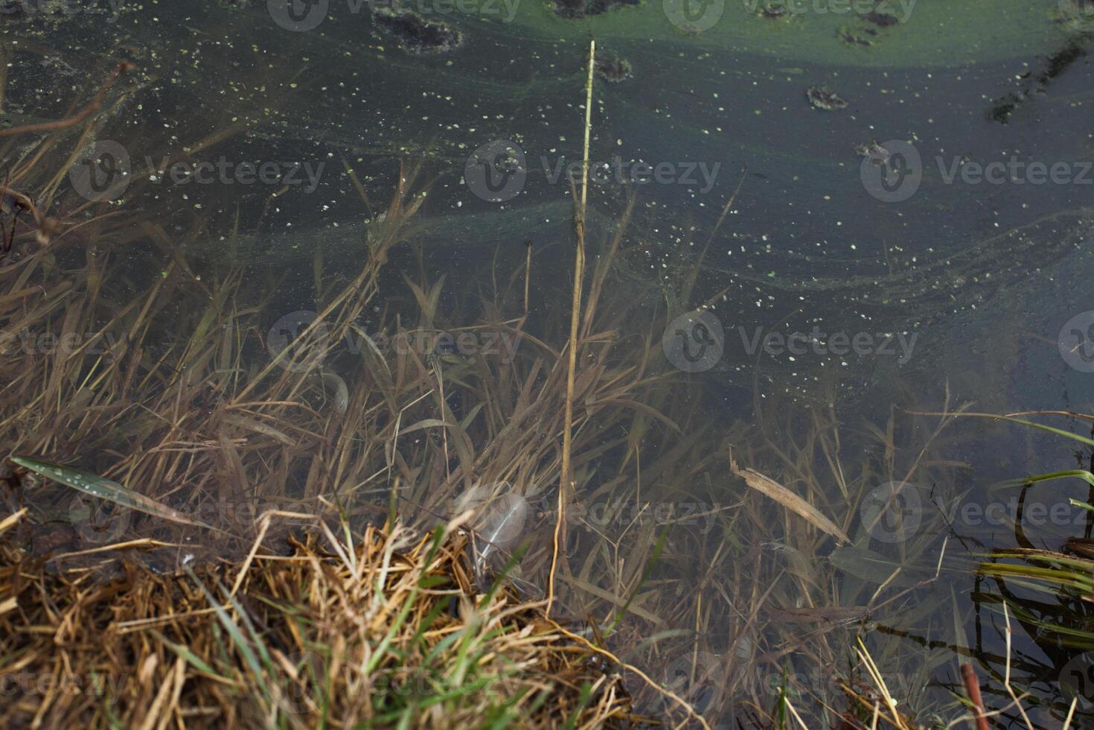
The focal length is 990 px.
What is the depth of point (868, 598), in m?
1.17
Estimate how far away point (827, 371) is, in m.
1.29
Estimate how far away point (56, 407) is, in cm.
112.7
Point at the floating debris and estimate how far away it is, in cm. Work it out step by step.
Pixel: (418, 32)
Edges: (373, 16), (460, 45)
Apparent size = sqrt((460 - 373)^2 + (45 - 16)^2) = 92 px
Real size: about 13.0 cm
Depth = focal length * real size / apparent size = 990 * 13.0 / 92 = 139.9 cm
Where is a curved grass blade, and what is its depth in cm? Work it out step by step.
Pixel: (106, 489)
Edges: (12, 456), (220, 531)
Apparent size = sqrt((220 - 12)^2 + (531 - 456)^2) = 221 px
Real size: about 23.4 cm
Depth = focal length * real size / apparent size = 990 * 23.4 / 221 = 104.8 cm
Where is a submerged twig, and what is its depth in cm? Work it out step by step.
Pixel: (574, 329)
Edges: (547, 610), (595, 41)
Apparent size = sqrt((595 - 547)^2 + (610 - 41)^2) = 571 px
Real size: about 65.8 cm
Depth = focal length * real size / apparent size = 990 * 65.8 / 571 = 114.1 cm
